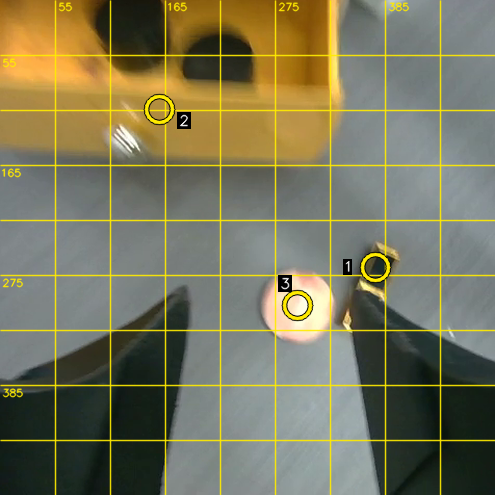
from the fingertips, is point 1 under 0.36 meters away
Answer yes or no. yes
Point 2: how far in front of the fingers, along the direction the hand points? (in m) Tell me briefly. Approximately 0.102 meters.
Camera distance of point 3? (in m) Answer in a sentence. The camera is 0.333 meters from point 3.
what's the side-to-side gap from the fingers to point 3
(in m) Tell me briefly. Should be 0.016 meters to the right.
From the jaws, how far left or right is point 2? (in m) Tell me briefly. Something like 0.058 meters to the left.
